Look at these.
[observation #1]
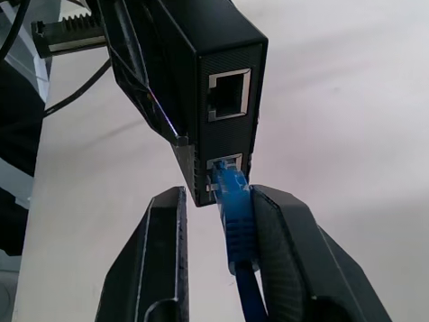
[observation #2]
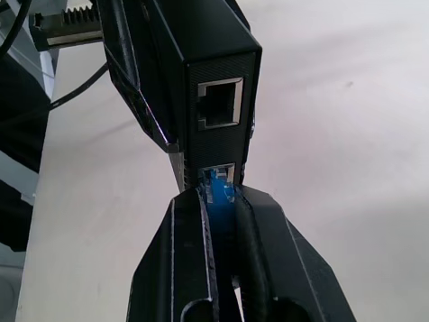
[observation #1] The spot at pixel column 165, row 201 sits 8 cm from the camera.
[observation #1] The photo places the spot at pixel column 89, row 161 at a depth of 28 cm.
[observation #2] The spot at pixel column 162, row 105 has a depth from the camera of 9 cm.
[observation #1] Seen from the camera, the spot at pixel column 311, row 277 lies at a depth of 6 cm.
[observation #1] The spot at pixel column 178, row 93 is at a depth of 10 cm.
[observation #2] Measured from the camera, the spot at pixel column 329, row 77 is 28 cm away.
